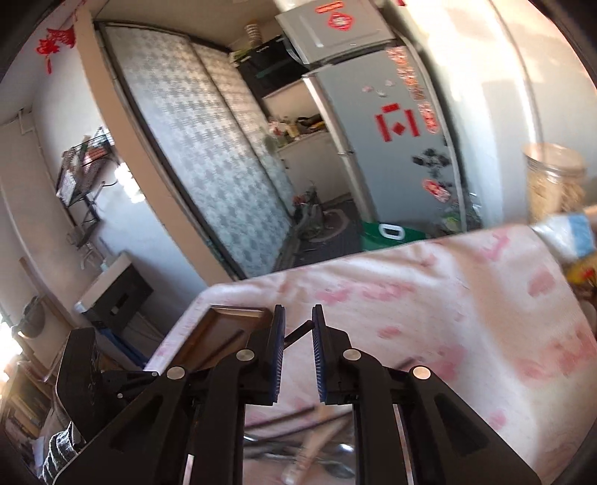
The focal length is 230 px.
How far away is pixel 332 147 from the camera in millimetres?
1883

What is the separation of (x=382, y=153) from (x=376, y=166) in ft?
0.168

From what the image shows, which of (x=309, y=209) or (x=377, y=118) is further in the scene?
(x=309, y=209)

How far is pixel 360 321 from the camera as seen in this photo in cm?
29.7

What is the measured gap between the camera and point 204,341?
40.6cm

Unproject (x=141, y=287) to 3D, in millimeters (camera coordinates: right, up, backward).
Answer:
(-785, -182, -947)

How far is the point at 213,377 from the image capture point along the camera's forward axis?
0.064 metres

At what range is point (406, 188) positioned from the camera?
738 mm

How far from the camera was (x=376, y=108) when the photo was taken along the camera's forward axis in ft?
1.978

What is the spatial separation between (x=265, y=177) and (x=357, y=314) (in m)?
1.612

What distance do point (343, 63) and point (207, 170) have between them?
87.3 centimetres

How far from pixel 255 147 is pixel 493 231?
180.3cm

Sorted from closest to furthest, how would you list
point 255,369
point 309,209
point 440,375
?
point 255,369
point 440,375
point 309,209

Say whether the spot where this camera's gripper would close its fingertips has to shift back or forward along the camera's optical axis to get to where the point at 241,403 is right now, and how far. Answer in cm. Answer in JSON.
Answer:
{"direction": "back", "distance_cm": 6.9}

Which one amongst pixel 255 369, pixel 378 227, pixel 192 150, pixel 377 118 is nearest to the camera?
pixel 255 369

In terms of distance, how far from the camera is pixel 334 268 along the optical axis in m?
0.422

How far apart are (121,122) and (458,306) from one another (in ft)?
3.678

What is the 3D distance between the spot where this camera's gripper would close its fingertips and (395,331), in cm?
18.6

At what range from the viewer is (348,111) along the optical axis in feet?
2.066

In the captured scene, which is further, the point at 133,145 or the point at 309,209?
the point at 309,209

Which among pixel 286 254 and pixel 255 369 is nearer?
pixel 255 369

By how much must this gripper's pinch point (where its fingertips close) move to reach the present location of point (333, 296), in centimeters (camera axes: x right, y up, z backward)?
(5.7, -3.6, -23.6)

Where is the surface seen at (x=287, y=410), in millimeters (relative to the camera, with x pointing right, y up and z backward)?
(-13, -193, -229)

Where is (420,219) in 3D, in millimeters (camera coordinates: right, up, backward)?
(474, 124, -791)

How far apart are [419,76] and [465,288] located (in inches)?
27.55

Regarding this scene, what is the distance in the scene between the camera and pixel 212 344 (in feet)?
1.272

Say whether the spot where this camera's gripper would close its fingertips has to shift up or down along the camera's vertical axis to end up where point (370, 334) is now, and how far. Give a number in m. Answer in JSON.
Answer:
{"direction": "down", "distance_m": 0.070}
